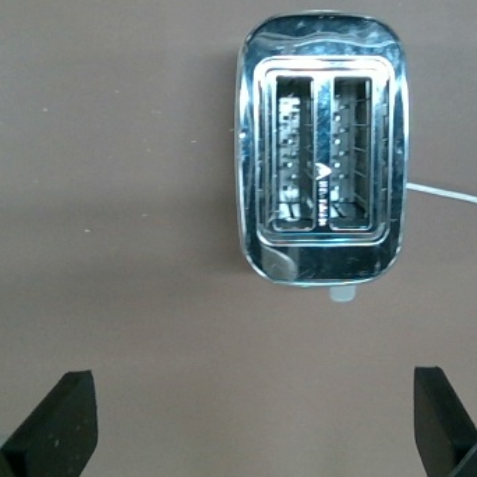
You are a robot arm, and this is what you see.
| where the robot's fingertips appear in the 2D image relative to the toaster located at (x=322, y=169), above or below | below |
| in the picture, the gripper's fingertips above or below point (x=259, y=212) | below |
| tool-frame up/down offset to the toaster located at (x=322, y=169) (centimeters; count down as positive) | -3 |
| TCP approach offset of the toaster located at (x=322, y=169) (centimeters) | 33 |
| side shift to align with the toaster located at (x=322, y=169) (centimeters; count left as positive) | -4 |
